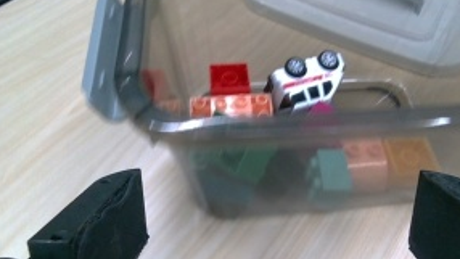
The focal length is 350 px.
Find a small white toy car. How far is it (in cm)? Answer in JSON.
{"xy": [303, 84], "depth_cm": 26.5}
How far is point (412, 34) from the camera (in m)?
0.35
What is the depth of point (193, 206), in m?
0.26
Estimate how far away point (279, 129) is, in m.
0.13
